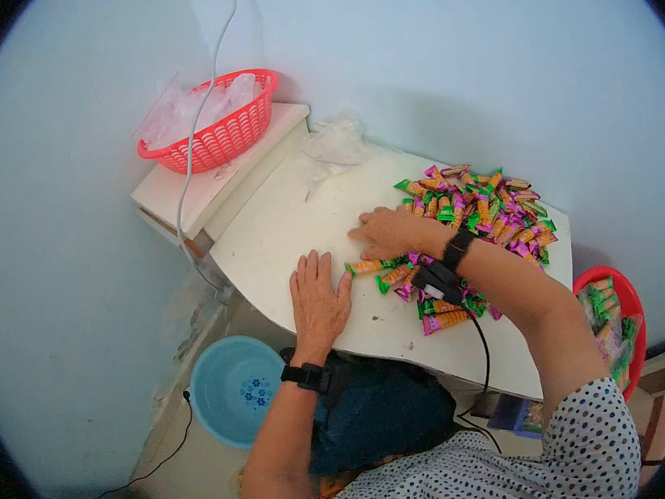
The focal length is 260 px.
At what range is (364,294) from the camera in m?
0.412

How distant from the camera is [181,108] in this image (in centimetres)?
41.2

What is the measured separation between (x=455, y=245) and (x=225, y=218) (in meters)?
0.455

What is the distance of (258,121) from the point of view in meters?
0.456

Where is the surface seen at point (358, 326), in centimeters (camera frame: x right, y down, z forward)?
(4.0, 12.2, 38.9)

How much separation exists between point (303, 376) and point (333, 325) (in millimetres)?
88

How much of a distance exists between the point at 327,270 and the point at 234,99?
1.352 feet

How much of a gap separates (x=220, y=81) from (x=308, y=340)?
679mm

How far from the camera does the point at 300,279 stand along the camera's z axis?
1.379 feet

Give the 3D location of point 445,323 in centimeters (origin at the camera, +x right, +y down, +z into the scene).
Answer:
(17.4, 11.5, 35.6)

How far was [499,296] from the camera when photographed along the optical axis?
0.255 meters

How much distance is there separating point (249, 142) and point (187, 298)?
672 millimetres

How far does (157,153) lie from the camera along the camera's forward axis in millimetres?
384

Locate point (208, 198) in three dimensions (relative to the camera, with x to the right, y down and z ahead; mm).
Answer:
(-236, -96, 439)

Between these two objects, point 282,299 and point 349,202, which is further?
point 349,202

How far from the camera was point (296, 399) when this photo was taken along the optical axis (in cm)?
28.6

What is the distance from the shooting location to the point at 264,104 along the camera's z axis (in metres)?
0.442

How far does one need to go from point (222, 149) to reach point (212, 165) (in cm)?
4.9

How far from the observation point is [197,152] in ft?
1.343
